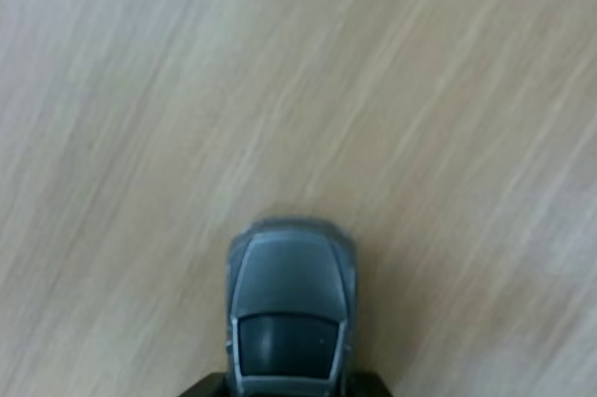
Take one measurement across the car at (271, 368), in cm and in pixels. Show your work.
True span: about 2.4 cm
Edges: (229, 368), (351, 368)
Apparent span = 351 - 229 = 122 px
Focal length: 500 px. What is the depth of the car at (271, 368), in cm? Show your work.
Depth = focal length * true span / apparent span = 500 * 2.4 / 122 = 9.8 cm
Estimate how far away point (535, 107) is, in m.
0.100
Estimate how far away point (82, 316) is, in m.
0.121
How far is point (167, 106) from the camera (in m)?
0.105
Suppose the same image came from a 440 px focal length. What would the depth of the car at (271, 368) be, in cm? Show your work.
Depth = focal length * true span / apparent span = 440 * 2.4 / 122 = 8.7 cm
